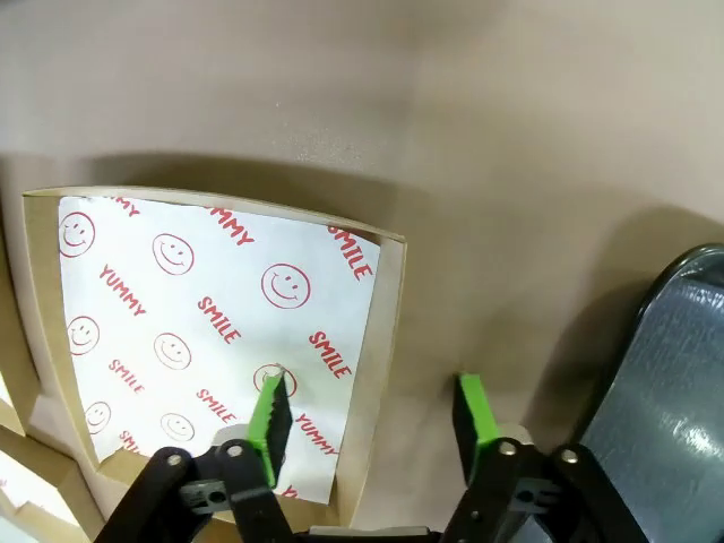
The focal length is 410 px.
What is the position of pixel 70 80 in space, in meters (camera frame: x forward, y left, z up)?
(0.115, 0.113, 0.077)

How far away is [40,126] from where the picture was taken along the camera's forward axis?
12.3 centimetres

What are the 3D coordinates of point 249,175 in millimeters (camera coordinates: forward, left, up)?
(126, 37, 34)

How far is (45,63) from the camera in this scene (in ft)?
0.37

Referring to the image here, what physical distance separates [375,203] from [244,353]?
7.8 centimetres

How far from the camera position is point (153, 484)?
81 millimetres

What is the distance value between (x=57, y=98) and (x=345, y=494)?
0.681 ft

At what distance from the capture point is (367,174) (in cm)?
12.3

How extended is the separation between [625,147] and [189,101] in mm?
144

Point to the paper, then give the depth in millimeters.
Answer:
(194, 294), 146 millimeters

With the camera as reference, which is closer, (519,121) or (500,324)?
(519,121)

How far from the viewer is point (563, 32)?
9.9cm

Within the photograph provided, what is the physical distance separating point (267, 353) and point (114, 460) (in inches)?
4.34

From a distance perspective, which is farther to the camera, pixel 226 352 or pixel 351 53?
pixel 226 352

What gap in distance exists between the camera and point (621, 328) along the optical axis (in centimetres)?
13.7

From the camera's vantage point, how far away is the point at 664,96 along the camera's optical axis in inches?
4.00

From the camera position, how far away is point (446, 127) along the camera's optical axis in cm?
11.6
